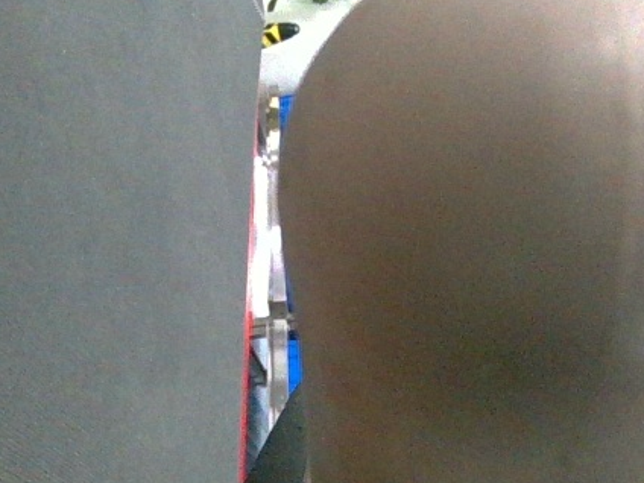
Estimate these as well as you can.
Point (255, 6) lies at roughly 1187 millimetres from the camera.
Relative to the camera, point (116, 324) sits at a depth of 387 millimetres.
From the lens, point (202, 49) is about 737 millimetres away.
